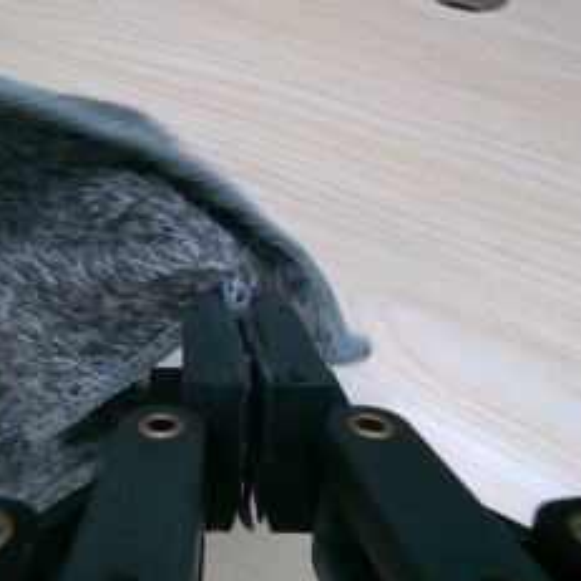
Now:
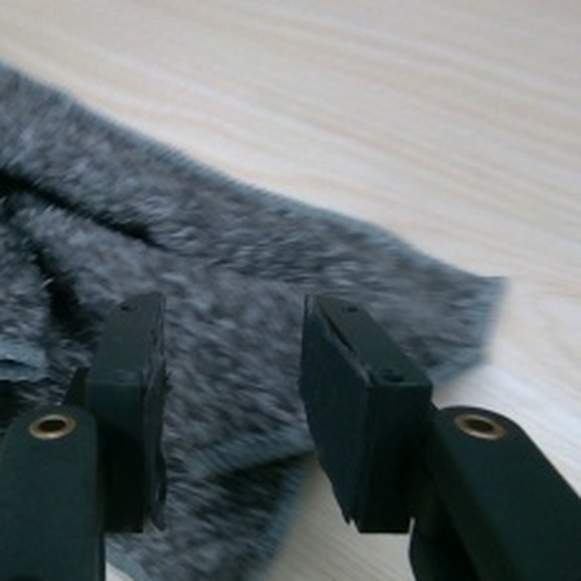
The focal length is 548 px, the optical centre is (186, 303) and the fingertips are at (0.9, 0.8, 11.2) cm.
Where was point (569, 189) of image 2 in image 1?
[410, 213]
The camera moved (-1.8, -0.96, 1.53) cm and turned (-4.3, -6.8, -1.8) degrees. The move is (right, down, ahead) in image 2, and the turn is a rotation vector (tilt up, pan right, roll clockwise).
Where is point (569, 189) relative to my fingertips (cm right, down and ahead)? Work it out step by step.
Match in image 1: (410, 213)
Lens distortion: small
With the camera's turn undone = (410, 213) rotated by (4.3, 6.8, 1.8) degrees = (498, 172)
Parallax in x = 498 - 569 = -71 px
Pixels from centre = 498 - 186 = 312 px
Depth = (focal length * move right - pixels from centre * move ahead) / parallax = (548 * (-1.8) - 312 * 1.53) / (-71) = (-986.4 - 477.36) / (-71) = -1463.76 / (-71) = 20.6 cm
Right of the camera: about 14.6 cm
Down from the camera: about -4.3 cm
Offset = (right, down, depth) - fingertips = (14.6, -4.3, 20.6) - (0.9, 0.8, 11.2) = (13.7, -5.1, 9.4) cm
Would the fingertips close on that exact spot? no
